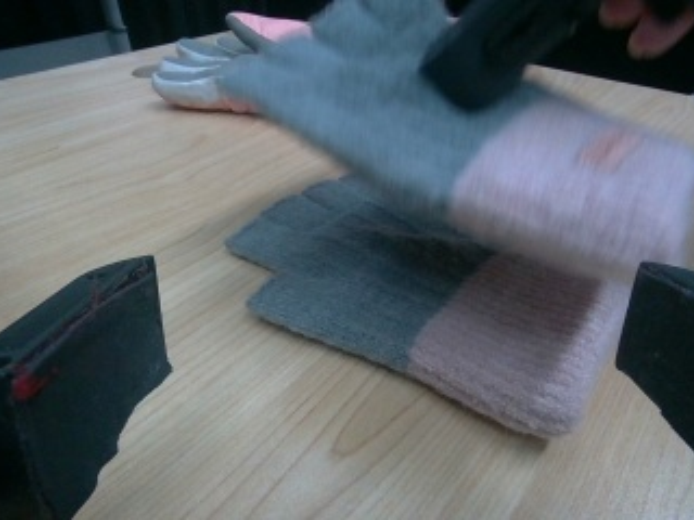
### whats closer to the camera point (445,280) or point (241,412)
Going with point (241,412).

### How far away does point (577,118) sit from the point where this was shot (mm)?
Approximately 140 mm.

### between point (684,176) and point (547,297) which is further from camera
Point (547,297) sits farther back.

### Can you tell how far the grey-and-pink knit glove at pixel (495,141) is from the camera (mm)?
I'd estimate 135 mm.

### What's the depth of point (332,384) in this frame (mm)?
Close to 155 mm.

### I want to know how far point (577,118) is from the grey-and-pink knit glove at pixel (495,141). Report lengths in mm.
~28 mm

### What is the Euclidean distance between point (300,410) and point (332,384) (mm)?
14 mm or so.

### Depth to point (300,410), please. Report lengths in mm.
It's roughly 146 mm from the lens.

